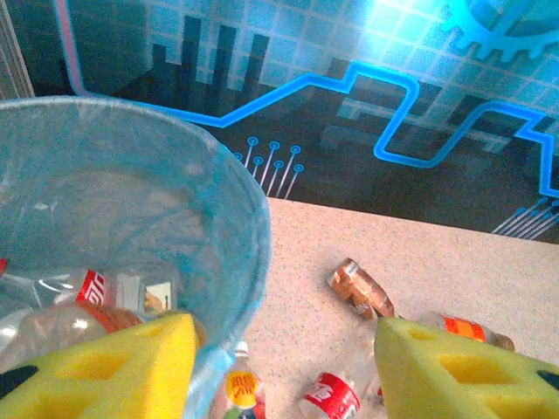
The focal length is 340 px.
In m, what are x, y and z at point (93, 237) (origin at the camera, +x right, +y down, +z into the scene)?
(-0.226, 0.035, 0.412)

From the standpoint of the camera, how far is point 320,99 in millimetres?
502

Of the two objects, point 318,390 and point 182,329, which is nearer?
point 182,329

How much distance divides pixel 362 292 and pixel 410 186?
25.1cm

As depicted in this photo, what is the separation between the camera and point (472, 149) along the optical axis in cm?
58.5

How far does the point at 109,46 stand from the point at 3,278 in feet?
0.987

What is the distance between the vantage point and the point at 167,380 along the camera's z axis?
7.4cm

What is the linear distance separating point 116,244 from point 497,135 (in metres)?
0.608

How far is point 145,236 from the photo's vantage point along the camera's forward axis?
0.406 meters

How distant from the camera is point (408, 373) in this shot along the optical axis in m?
0.071

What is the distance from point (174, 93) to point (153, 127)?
0.210m

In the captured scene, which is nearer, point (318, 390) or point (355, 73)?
point (318, 390)

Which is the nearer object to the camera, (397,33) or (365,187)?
(397,33)

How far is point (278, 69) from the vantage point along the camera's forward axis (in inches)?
18.29

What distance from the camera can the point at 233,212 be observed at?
283mm

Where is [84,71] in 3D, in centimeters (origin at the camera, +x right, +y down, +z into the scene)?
(-26.4, -18.7, 45.6)

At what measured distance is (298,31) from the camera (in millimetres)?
426
